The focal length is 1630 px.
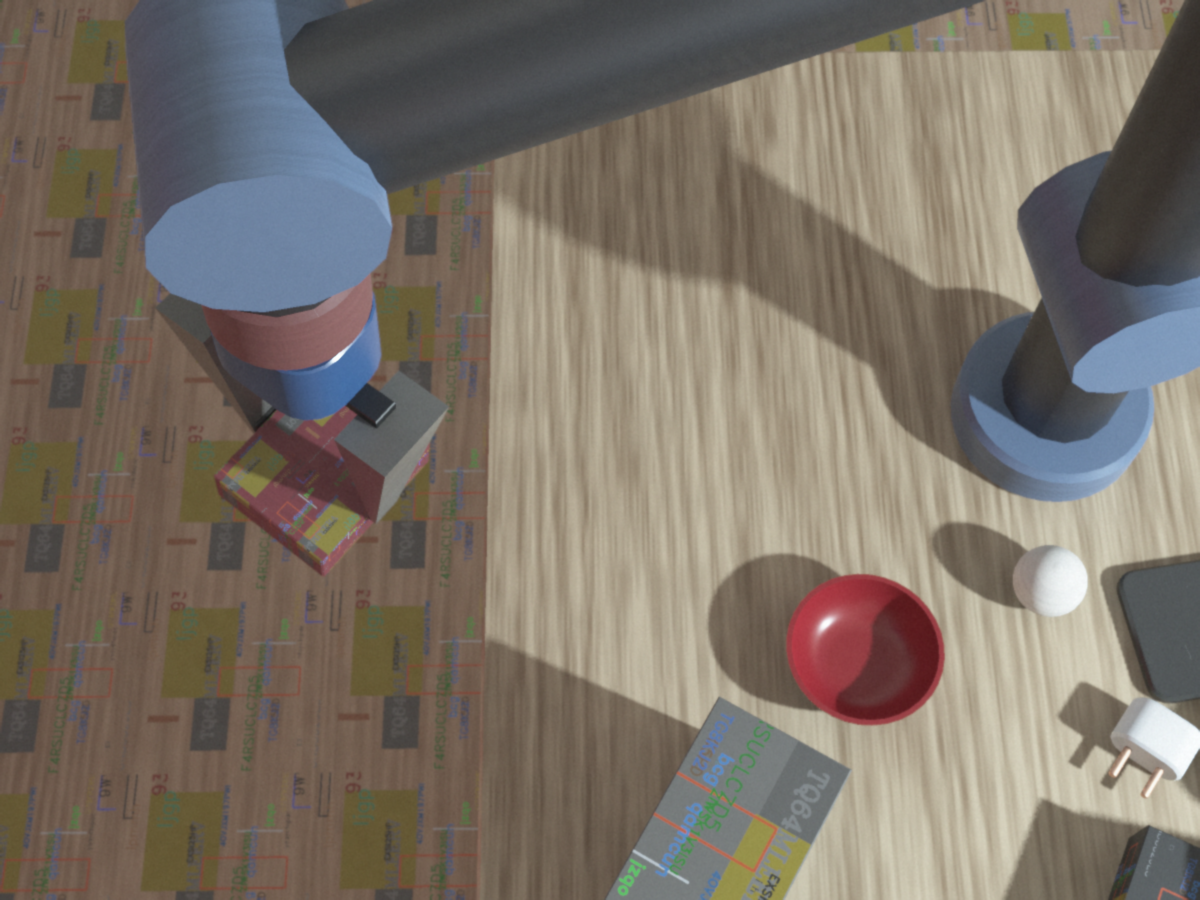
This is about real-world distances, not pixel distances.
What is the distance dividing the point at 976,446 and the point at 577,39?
47.8 cm

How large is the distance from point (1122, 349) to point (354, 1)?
4.322ft

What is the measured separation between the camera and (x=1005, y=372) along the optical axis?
3.052ft

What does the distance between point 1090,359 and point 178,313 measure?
432 millimetres

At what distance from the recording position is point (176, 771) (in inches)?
59.57

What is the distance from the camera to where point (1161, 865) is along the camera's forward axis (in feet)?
2.700

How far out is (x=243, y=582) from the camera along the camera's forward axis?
1591mm

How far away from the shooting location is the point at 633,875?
0.783 metres

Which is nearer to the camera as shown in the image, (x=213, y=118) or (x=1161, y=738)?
(x=213, y=118)

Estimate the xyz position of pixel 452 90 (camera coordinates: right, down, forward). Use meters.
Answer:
(-0.049, -0.120, 0.542)

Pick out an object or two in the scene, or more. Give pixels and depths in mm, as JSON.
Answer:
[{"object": "charger", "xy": [1154, 741], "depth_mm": 860}, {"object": "bowl", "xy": [865, 649], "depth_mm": 903}]

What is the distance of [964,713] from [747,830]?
0.168 m

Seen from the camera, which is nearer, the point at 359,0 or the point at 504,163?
the point at 504,163

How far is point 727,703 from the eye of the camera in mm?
819

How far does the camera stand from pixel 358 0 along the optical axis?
74.48 inches

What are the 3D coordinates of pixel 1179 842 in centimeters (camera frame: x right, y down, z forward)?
(29.5, 20.0, 82.8)

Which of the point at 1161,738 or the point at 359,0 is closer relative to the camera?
the point at 1161,738

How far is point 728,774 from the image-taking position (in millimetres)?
804
